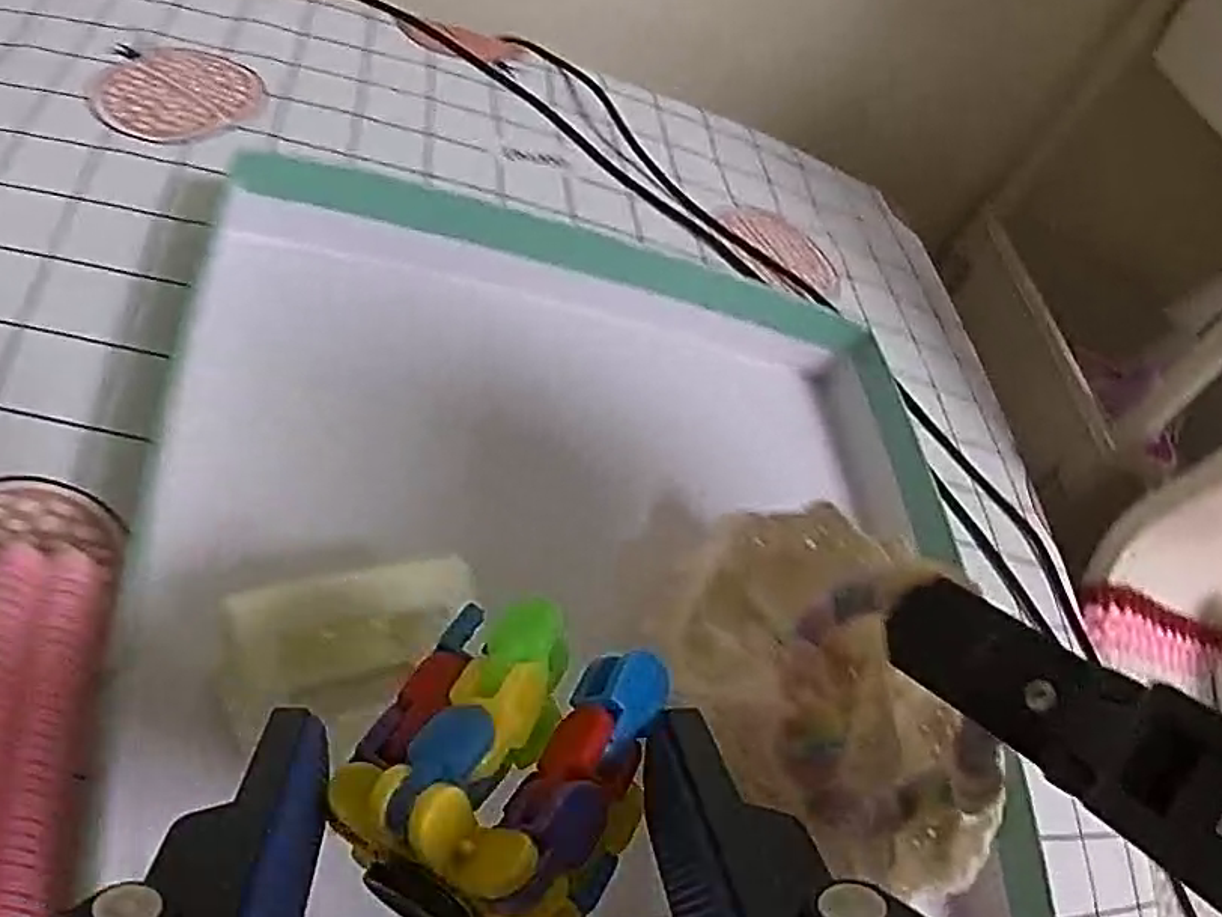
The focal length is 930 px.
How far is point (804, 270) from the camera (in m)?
0.389
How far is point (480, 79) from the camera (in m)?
0.386
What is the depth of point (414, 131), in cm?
34.3
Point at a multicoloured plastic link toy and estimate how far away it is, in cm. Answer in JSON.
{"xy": [519, 880], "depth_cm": 9.9}
